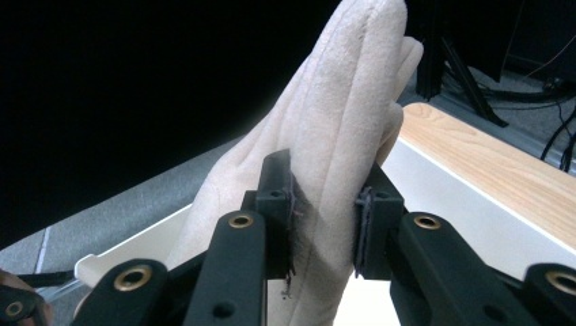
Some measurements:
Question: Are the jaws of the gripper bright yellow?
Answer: No, they are black.

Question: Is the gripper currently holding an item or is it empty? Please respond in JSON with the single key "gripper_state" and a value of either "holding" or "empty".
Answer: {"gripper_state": "holding"}

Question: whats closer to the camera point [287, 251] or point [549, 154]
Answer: point [287, 251]

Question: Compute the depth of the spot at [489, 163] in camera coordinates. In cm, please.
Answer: 38.0 cm

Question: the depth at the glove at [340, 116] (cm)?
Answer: 8.4 cm

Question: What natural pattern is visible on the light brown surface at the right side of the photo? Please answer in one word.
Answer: Woodgrain

